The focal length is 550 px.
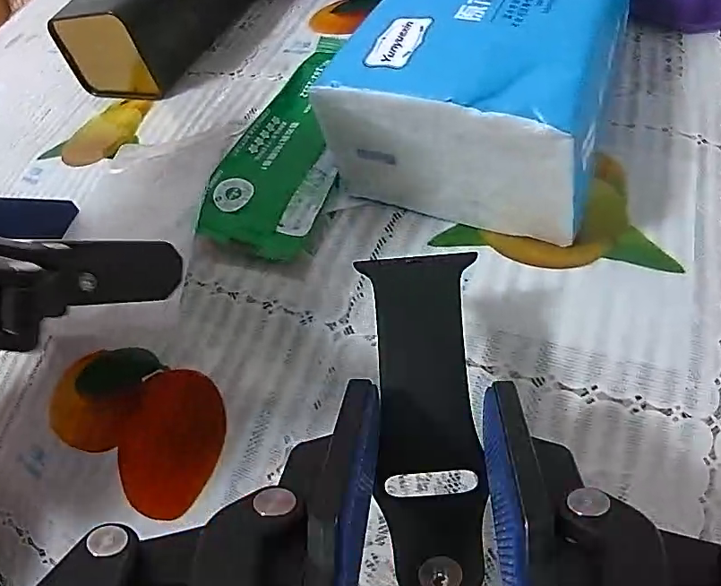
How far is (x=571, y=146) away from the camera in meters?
0.141

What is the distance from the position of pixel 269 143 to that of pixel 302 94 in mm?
34

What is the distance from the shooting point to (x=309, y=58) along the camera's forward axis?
25.3cm

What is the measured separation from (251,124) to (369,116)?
0.084m

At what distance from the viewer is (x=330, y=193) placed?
0.213 m

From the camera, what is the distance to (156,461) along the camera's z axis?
0.172 m

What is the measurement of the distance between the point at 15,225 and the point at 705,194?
11.09 inches

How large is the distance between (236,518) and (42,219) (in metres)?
0.205

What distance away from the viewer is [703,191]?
17.7 cm

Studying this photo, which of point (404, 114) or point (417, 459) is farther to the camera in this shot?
point (404, 114)

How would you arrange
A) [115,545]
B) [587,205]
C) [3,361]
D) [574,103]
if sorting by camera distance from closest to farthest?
[115,545]
[574,103]
[587,205]
[3,361]

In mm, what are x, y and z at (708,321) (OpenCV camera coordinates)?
(111, 11, 151)

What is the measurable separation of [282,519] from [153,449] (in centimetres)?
11.5

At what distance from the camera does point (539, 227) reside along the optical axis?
176 millimetres

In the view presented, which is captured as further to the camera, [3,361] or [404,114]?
[3,361]

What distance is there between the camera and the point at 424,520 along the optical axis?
0.114 m

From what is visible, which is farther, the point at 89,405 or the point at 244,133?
the point at 244,133

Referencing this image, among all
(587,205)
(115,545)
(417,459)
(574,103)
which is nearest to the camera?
(115,545)

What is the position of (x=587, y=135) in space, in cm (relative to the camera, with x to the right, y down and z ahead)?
(6.8, -4.7, 15.2)

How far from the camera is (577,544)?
0.071 metres

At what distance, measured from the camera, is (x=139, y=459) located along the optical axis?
174 mm

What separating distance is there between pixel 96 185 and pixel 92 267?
0.131m

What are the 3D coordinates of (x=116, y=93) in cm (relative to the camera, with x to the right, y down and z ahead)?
(-15.2, -11.7, 29.8)
